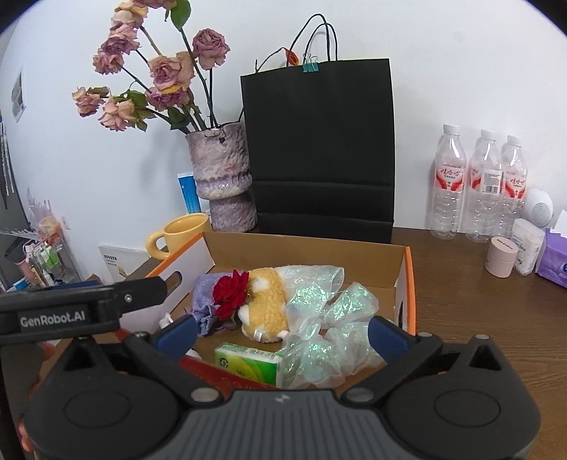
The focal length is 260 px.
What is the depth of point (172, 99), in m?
0.360
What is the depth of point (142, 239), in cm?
90.2
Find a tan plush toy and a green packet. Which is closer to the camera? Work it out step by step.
Tan plush toy: at (262, 317), depth ~ 27.9 cm
Green packet: at (257, 364), depth ~ 22.6 cm
Depths: 22.6 < 27.9
Answer: green packet
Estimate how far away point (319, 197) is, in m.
0.436
